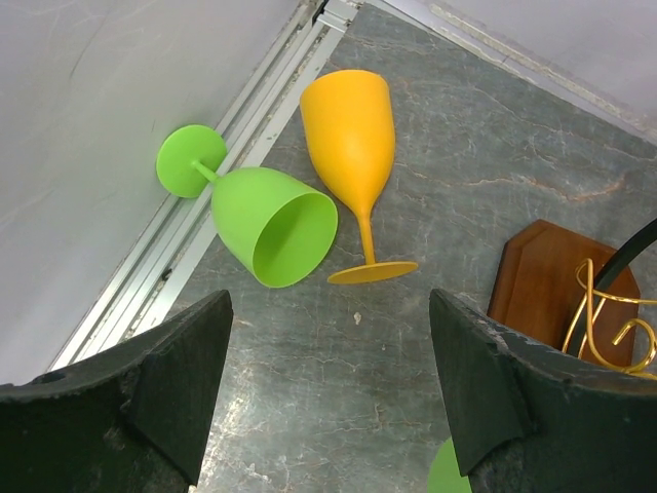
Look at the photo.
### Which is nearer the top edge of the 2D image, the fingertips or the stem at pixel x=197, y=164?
the stem at pixel x=197, y=164

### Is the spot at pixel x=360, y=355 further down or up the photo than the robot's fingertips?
down

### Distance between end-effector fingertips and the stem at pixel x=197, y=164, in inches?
about 11.4 inches

